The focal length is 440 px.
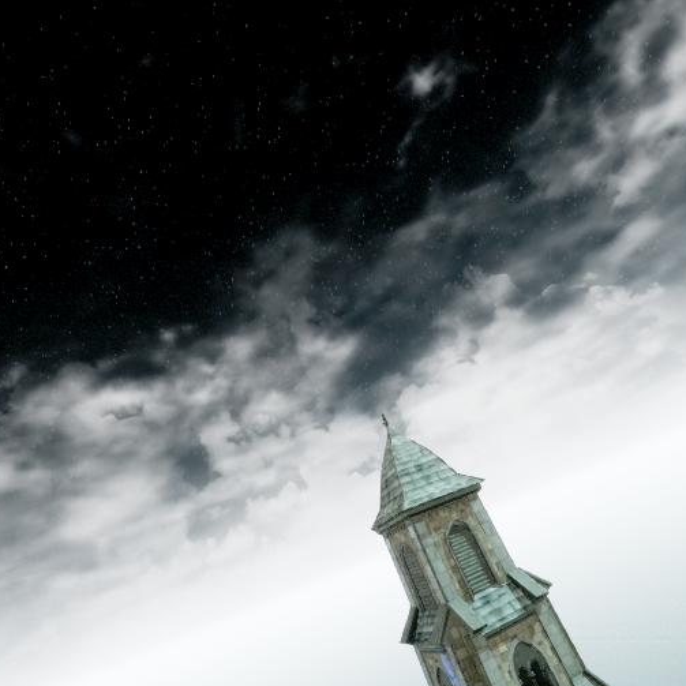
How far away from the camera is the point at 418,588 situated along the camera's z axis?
2652cm

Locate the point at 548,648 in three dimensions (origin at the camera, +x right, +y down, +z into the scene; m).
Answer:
(10.35, 16.27, 23.09)

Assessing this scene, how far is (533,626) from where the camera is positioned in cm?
2350

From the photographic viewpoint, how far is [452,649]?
74.0ft

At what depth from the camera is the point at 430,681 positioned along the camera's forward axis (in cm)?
2521

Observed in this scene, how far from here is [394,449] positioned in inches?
1157

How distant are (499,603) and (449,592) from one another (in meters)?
2.64

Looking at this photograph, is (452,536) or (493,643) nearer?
(493,643)

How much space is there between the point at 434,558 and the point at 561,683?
764 cm

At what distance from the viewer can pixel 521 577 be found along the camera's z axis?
25.0 meters

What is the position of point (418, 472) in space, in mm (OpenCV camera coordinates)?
(4639, 9130, 28058)

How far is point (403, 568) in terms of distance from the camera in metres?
27.7

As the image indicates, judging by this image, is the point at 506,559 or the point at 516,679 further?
the point at 506,559

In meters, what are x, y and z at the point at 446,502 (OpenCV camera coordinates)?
(6.08, 10.40, 26.61)

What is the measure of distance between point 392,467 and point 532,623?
1056 cm

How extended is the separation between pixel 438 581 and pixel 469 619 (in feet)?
7.32

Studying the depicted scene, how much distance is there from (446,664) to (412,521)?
6.97 meters

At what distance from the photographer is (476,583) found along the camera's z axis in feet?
81.0

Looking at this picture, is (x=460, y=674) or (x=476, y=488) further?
(x=476, y=488)

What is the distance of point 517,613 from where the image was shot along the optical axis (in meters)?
23.4

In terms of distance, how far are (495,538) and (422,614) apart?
20.7ft
